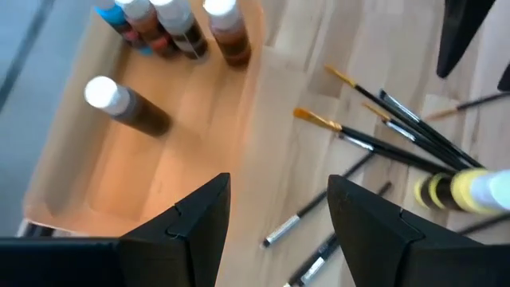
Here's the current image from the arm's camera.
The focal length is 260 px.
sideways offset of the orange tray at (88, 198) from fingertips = Left by 0.208m.
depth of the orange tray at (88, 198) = 0.300m.
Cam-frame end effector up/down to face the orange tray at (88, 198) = Down.
